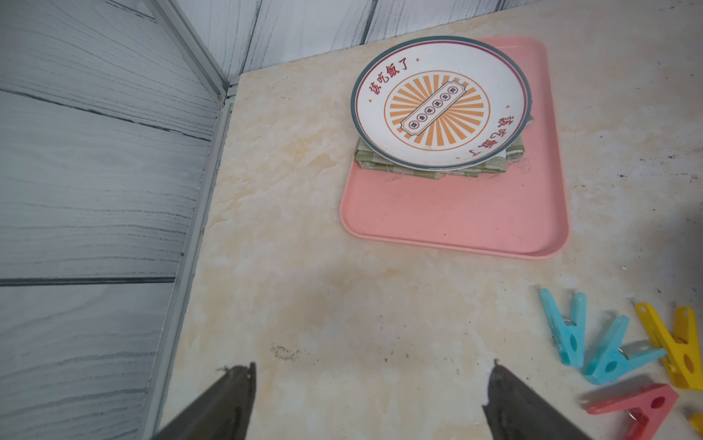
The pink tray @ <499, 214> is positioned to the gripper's right.
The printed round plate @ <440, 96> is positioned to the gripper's right.
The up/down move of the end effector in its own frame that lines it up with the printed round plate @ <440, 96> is 9 centimetres up.
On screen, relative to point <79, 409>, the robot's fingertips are higher.
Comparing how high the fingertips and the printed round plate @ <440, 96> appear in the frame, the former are lower.
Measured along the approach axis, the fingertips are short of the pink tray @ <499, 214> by 16 centimetres.
